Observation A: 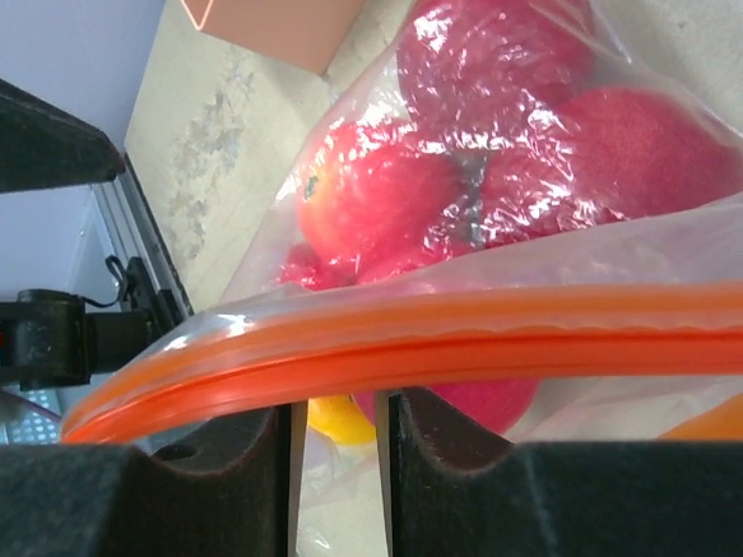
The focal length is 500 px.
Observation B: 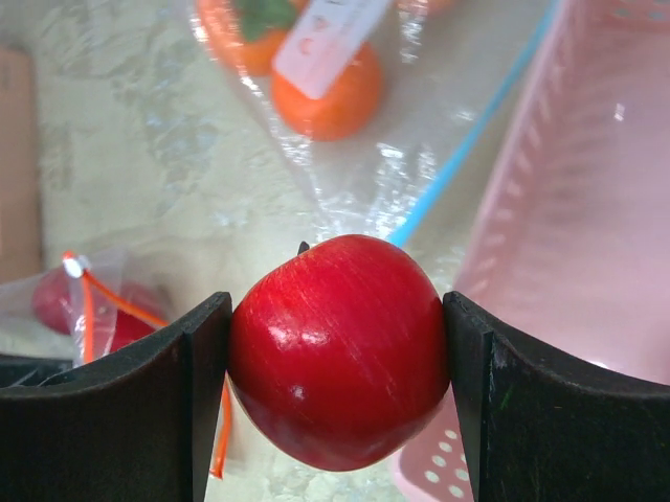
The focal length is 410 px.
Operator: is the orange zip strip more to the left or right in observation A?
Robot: Right
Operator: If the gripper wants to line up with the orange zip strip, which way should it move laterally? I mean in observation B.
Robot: Left
